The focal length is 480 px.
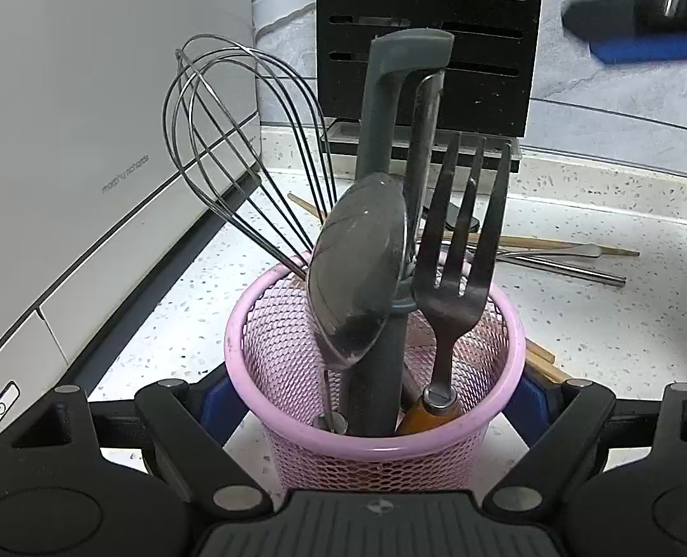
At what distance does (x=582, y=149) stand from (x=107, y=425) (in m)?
0.364

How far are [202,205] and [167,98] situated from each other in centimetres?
8.7

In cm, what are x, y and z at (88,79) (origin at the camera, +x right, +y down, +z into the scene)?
(-11.8, -8.7, 17.8)

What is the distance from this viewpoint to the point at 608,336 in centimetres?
23.3

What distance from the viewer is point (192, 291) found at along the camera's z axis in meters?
0.274

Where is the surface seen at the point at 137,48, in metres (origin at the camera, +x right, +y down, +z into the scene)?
(-0.108, -0.115, 0.205)

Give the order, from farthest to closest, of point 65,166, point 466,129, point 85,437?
point 466,129 > point 65,166 > point 85,437

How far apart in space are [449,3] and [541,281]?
0.608 feet

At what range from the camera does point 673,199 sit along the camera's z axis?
0.326m

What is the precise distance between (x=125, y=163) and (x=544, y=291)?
24.8 cm

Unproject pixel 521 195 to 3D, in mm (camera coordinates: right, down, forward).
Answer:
(142, -66, 356)

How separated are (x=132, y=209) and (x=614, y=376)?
26.7 cm

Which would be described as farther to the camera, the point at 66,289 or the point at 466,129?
the point at 466,129

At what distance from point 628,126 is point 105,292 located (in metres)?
0.376

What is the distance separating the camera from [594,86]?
29.6 cm

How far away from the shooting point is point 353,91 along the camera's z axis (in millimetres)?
312

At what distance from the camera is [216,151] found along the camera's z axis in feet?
1.028

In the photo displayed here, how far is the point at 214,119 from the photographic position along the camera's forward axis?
0.990ft

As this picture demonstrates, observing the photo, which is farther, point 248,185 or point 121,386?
point 248,185

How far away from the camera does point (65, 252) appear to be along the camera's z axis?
0.189m

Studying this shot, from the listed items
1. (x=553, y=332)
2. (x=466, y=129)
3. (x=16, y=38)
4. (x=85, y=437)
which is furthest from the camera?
(x=466, y=129)

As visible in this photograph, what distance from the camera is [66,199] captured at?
18.3 cm

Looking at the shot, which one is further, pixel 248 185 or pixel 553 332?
pixel 248 185
